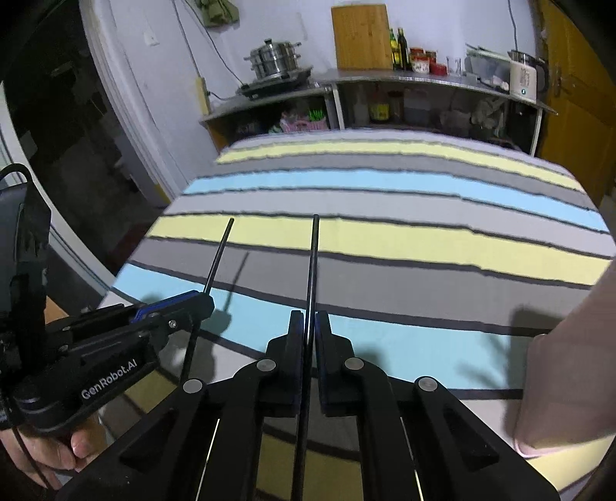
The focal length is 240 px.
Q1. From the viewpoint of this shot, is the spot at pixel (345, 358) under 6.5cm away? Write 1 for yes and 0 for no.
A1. 0

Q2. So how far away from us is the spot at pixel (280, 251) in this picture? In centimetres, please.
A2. 23.6

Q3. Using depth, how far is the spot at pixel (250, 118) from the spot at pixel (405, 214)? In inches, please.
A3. 50.6

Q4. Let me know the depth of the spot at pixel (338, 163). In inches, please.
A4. 12.8

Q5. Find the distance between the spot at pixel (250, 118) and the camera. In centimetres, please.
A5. 117.4

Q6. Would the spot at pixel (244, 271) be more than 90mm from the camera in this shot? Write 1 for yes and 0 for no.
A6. 1

